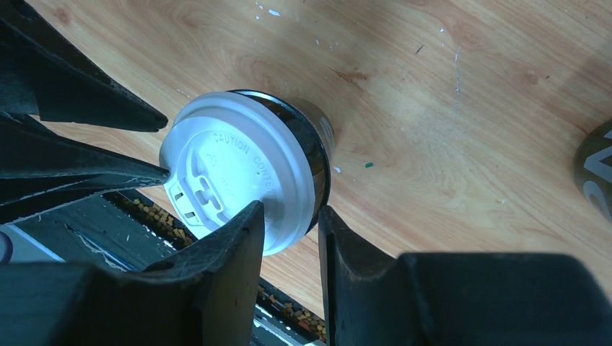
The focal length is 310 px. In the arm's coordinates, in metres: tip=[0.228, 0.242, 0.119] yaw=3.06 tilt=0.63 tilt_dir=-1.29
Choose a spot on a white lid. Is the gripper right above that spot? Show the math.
White lid: pixel (232, 156)
Going straight down, the gripper lands at: (290, 208)
Offset right in the image ≈ -0.026 m
Offset up in the image ≈ 0.026 m
Image right, in the arm's axes = (cos(yaw), sin(yaw)) = (cos(3.06), sin(3.06)) = (-0.997, 0.082)
Image up, in the arm's axes = (-sin(yaw), cos(yaw)) = (-0.082, -0.997)
Move = offset right × image right + offset up × image up = -0.026 × (-0.997, 0.082) + 0.026 × (-0.082, -0.997) = (0.024, -0.028) m
New position = tip + move = (0.228, 0.242) + (0.024, -0.028) = (0.252, 0.214) m
Length of the move = √(0.024² + (-0.028)²) = 0.037 m
Lined up (within 0.02 m)? 0.037 ≥ 0.02, so no
